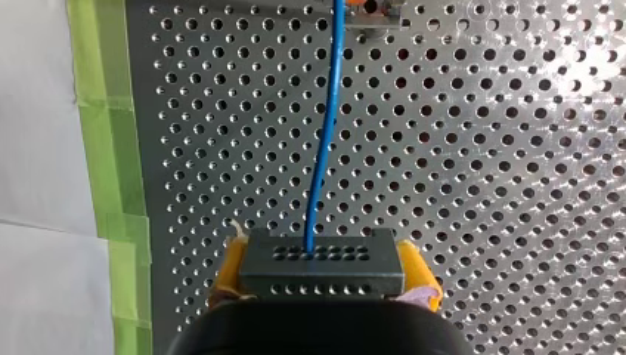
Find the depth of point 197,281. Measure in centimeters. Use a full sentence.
The depth of point 197,281 is 40.6cm.
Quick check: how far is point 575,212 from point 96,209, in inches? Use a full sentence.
The actual distance between point 575,212 and point 96,209 is close to 15.7in.
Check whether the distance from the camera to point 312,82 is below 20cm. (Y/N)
N.
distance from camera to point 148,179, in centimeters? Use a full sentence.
Point 148,179 has a depth from the camera of 38.4cm.
